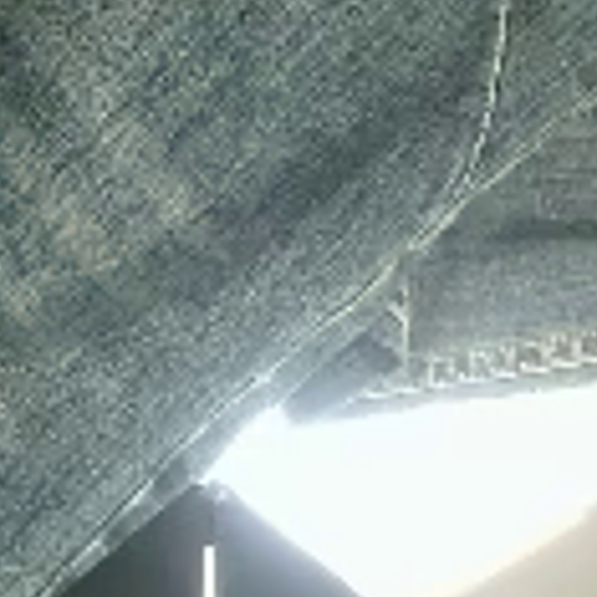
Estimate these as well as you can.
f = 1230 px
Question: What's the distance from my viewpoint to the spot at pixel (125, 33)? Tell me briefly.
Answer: That's 0.28 m.

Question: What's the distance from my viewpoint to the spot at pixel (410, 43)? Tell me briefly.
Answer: That's 0.31 m.

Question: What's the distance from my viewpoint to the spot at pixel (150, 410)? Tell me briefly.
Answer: That's 0.27 m.

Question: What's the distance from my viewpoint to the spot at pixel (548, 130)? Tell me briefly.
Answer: That's 0.32 m.

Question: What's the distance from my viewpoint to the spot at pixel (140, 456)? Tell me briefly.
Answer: That's 0.27 m.

